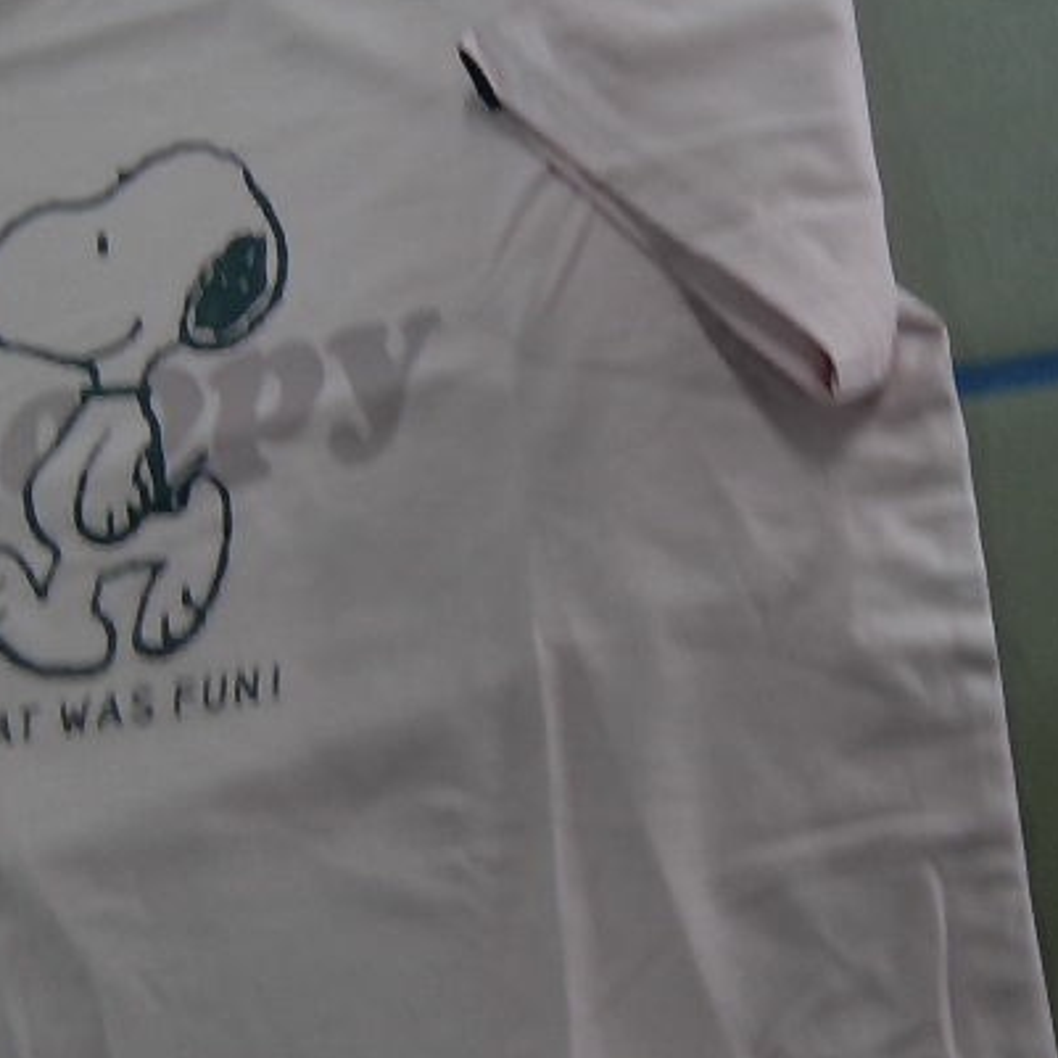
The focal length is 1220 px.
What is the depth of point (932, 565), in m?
0.304
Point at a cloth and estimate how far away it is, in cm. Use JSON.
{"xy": [426, 663], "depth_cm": 32.5}
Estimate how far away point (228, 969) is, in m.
0.312
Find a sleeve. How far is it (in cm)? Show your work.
Location: (679, 69)
Edge pixels: (553, 161), (867, 116)
Apparent size = √((867 - 553)² + (161 - 116)²) = 317 px
Physical size ≈ 9.3 cm
Distance = focal length × physical size / apparent size = 1220 × 9.3 / 317 = 35.8 cm
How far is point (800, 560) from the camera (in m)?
0.312
